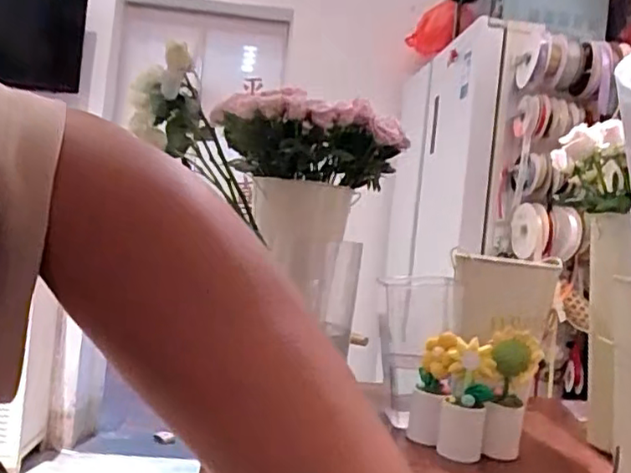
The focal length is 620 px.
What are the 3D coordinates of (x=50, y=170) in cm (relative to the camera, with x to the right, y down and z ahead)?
(-11.3, -2.8, 26.1)

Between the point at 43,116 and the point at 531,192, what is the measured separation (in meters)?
1.65

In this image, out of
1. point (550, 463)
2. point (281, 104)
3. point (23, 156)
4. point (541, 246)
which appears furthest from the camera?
point (541, 246)

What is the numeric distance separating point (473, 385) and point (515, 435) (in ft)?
0.31

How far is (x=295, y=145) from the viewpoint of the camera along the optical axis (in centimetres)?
104.4

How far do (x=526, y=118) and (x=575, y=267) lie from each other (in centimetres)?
44.6

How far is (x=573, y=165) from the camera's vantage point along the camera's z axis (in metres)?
1.03

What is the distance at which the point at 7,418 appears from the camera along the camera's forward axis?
2.44 metres

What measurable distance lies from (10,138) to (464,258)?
0.91 metres

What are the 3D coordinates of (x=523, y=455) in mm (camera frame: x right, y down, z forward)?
(316, 333, 935)

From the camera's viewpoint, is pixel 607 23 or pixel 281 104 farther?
pixel 607 23

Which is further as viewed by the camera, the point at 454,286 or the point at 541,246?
the point at 541,246

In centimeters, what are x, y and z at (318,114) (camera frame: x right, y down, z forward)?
(0.5, -20.3, 102.0)

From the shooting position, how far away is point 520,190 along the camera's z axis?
1737 millimetres

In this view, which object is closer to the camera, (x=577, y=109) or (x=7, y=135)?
(x=7, y=135)

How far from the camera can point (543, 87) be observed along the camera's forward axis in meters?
1.69

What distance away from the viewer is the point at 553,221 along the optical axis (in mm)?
1687

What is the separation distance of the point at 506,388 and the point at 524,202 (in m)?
0.95

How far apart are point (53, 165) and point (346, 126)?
79.4 centimetres

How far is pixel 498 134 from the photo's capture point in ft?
5.72

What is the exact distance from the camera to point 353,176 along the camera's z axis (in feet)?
3.94

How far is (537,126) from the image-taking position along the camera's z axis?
160.9 centimetres

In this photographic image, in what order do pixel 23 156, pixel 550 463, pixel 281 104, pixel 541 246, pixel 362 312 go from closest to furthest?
pixel 23 156 < pixel 550 463 < pixel 281 104 < pixel 362 312 < pixel 541 246
